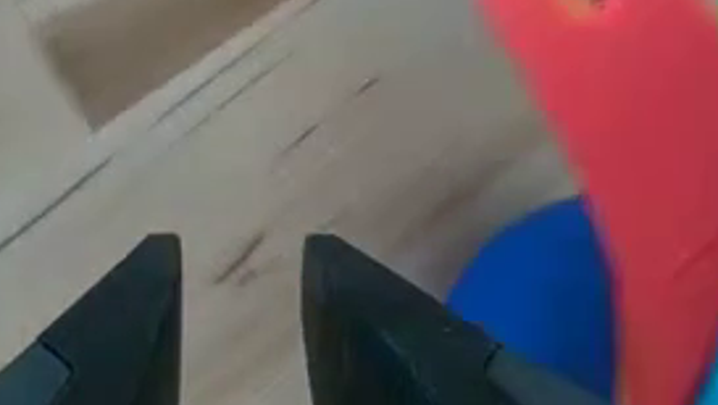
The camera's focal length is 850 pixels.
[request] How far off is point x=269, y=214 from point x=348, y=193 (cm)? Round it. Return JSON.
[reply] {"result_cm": 2}
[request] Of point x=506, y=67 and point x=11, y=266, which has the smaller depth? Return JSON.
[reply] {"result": "point x=11, y=266"}
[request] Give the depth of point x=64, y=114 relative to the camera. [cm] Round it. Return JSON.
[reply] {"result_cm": 14}
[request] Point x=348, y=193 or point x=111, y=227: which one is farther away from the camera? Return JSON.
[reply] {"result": "point x=348, y=193"}
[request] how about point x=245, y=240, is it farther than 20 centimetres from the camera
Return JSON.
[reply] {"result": false}
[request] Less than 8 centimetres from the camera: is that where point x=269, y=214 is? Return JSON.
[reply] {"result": false}
